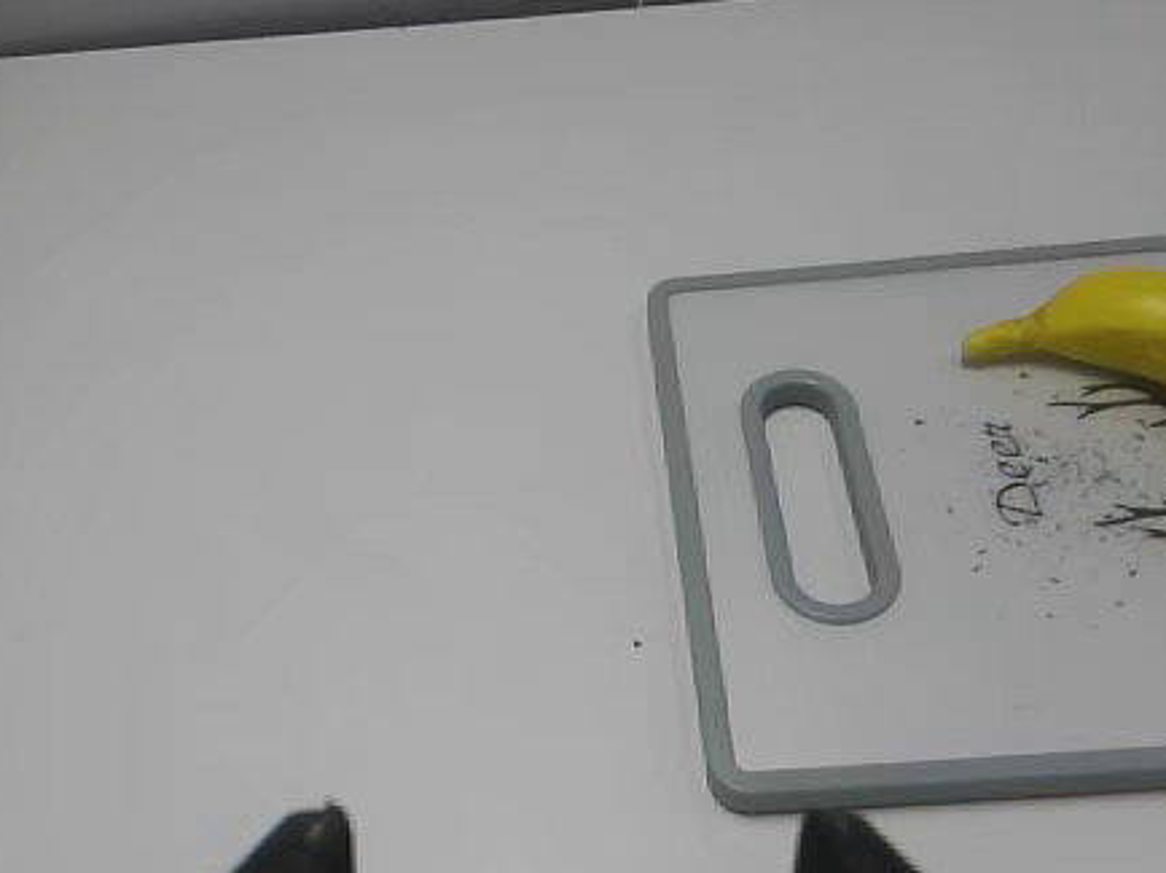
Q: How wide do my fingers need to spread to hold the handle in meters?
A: 0.041 metres
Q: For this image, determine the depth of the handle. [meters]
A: 0.469 metres
